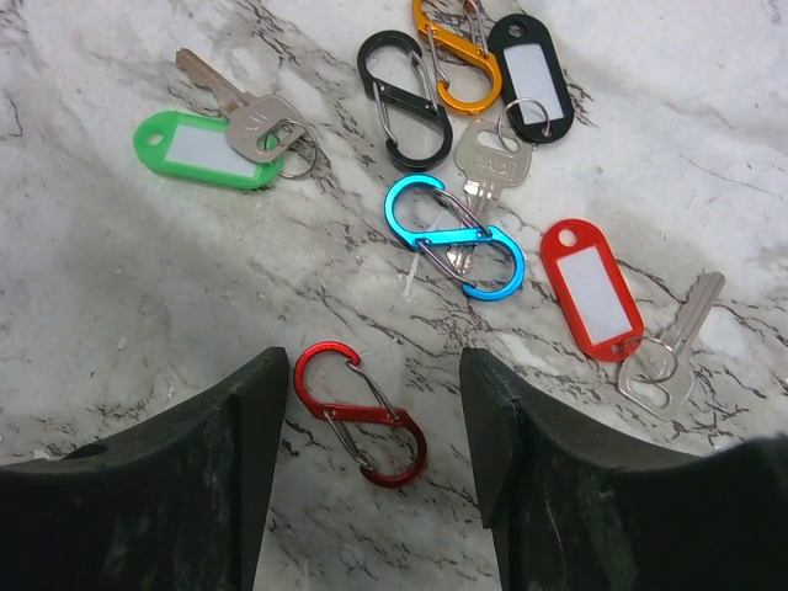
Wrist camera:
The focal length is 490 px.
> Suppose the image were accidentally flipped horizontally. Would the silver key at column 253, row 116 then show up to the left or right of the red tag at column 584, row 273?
Right
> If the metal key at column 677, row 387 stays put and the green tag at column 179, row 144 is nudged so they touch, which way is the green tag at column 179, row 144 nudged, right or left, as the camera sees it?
Right
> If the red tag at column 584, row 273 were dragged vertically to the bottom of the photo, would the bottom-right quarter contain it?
Yes
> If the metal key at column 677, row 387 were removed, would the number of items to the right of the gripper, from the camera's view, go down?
Yes
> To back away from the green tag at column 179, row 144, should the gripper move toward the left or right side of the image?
Right
